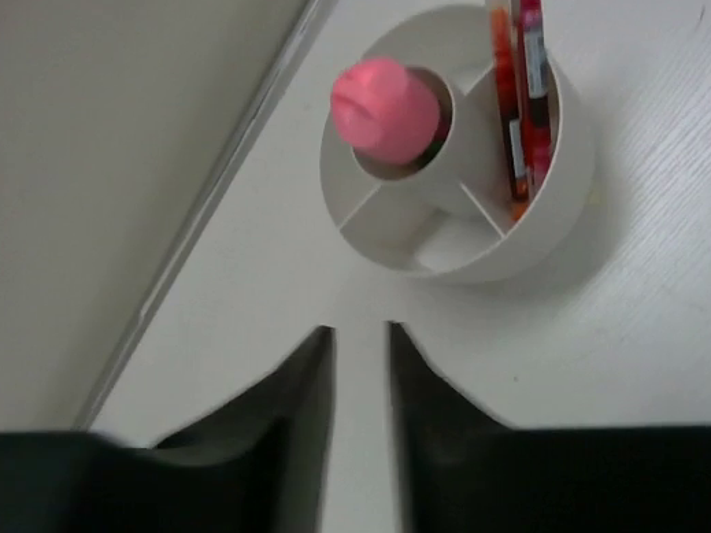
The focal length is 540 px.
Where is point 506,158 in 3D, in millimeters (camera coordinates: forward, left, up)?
(285, -80, 58)

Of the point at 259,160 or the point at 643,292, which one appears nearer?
the point at 643,292

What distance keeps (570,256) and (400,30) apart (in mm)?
168

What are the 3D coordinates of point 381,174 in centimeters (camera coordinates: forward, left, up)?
(26.9, -1.3, 4.6)

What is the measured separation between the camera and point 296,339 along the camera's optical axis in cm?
45.6

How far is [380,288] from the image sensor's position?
41.0cm

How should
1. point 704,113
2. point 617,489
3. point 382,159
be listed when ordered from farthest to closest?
point 704,113
point 382,159
point 617,489

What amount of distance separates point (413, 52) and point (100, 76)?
0.276 metres

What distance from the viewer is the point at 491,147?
0.910ft

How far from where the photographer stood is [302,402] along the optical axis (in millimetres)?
92

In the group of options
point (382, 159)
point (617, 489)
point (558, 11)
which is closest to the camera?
point (617, 489)

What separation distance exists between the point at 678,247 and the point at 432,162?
0.153 m

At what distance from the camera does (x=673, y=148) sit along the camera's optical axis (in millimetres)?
297

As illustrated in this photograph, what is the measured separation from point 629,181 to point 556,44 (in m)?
0.105

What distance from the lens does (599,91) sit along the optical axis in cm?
32.5

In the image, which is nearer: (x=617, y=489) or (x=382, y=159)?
(x=617, y=489)

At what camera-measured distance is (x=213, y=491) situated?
4.6 cm

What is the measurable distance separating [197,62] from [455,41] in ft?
0.903

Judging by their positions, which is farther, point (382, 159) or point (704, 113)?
point (704, 113)

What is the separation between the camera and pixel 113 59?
1.476ft

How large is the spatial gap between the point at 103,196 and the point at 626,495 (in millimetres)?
559

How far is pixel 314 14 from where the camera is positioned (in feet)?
1.646

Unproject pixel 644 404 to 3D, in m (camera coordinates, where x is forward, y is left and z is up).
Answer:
(0.293, -0.161, -0.077)
